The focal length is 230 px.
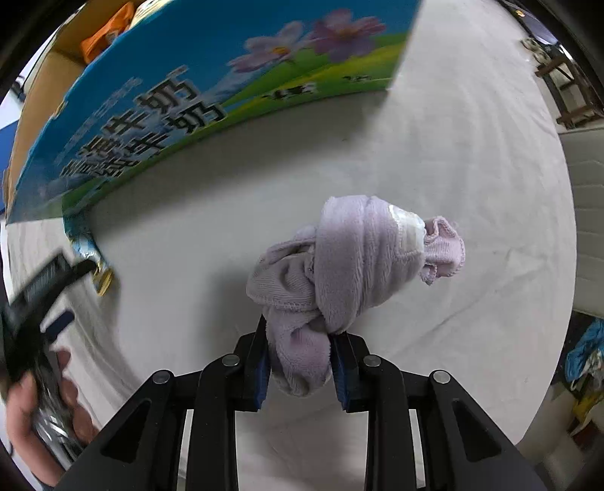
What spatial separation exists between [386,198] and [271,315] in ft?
0.38

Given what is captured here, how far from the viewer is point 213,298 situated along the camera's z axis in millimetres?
179

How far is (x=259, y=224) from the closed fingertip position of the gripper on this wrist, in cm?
7.7

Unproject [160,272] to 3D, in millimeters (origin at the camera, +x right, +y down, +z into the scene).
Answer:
(-129, 15, 184)

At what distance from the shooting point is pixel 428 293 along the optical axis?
0.16m

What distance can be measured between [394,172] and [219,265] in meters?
0.15

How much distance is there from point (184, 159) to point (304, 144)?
4.00 inches

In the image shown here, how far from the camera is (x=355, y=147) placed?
151 mm

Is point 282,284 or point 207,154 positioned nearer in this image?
point 282,284

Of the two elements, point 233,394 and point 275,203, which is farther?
point 275,203

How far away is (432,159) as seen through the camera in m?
0.14

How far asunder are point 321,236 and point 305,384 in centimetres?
6.1

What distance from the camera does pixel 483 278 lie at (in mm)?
149

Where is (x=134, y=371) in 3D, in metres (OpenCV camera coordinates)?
(-0.207, 0.144, 0.207)

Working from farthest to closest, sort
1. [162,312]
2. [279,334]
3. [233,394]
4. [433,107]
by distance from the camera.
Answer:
[162,312] > [433,107] > [279,334] > [233,394]

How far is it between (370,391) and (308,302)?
0.04m

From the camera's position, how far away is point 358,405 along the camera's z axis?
0.201ft

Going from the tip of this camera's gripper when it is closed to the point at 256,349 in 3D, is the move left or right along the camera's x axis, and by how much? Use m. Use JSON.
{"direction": "left", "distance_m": 0.018}

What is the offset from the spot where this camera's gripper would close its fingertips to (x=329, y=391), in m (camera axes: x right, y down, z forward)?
(0.022, 0.080, 0.046)

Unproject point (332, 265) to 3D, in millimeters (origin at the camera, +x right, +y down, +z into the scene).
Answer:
(10, 3, 79)

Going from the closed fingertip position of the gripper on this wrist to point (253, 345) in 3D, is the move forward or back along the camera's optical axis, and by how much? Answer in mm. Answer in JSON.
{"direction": "back", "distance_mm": 44}

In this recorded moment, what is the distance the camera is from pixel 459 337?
0.518ft

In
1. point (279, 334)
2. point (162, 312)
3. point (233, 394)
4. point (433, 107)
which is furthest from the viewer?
point (162, 312)

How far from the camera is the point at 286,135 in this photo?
15.7 cm

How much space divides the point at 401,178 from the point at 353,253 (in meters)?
0.11

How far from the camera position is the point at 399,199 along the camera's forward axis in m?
0.15
